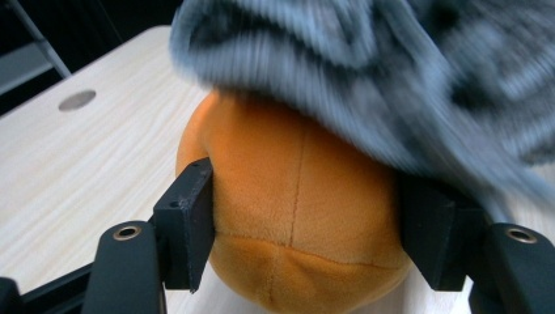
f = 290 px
how far is it the orange plush ball at <295, 196> to the cloth at <367, 72>
Answer:
1.6 inches.
Quick one: depth of the orange plush ball at <295, 196>?
Answer:
3.3 inches.
How much larger is the depth of the surface at <68, 236> than that of the surface at <320, 221>?
Answer:
5.6 inches.
How far off is the cloth at <367, 72> from whoever took this picture?
Answer:
3.1 inches.
